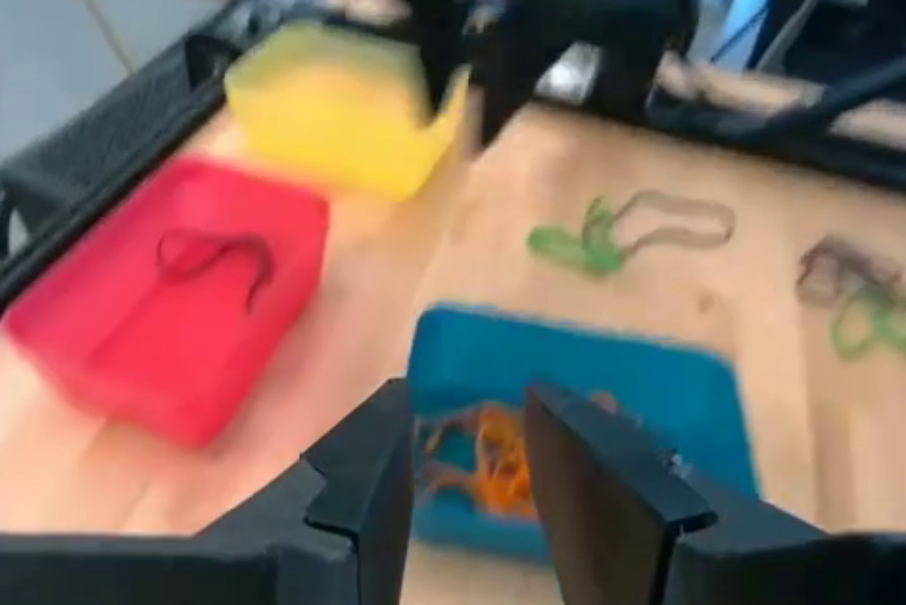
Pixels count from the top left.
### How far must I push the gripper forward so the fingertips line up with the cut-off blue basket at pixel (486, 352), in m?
approx. 0.258 meters

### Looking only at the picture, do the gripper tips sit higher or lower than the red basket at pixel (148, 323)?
lower

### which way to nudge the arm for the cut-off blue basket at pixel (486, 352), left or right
right

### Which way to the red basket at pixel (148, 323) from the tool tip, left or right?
left

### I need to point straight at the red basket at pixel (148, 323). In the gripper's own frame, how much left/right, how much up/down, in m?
0.193 meters left, 0.101 meters down

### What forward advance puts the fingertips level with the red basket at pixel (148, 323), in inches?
approx. 11.8 inches

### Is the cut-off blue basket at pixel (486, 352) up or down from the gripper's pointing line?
down

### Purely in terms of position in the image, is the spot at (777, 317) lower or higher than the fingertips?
higher

